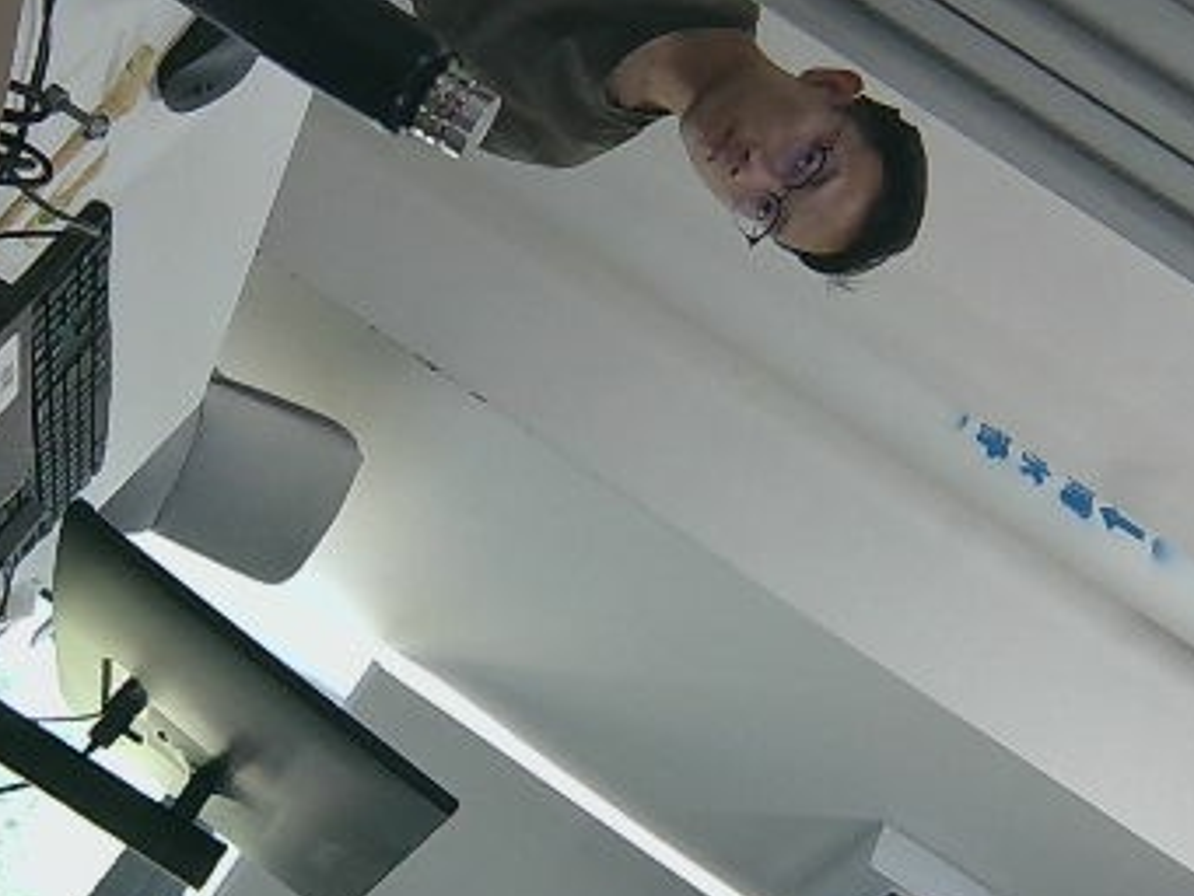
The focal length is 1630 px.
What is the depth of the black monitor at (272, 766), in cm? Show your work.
Actual size ≈ 31.5 cm
Endpoints: (52, 590), (394, 863)
Size in the image = √((394 − 52)² + (863 − 590)²) = 438 px
Depth = focal length × actual size / size in the image = 1630 × 31.5 / 438 = 117.2 cm
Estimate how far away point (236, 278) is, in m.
1.657
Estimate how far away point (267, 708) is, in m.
1.070
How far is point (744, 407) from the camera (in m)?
2.578
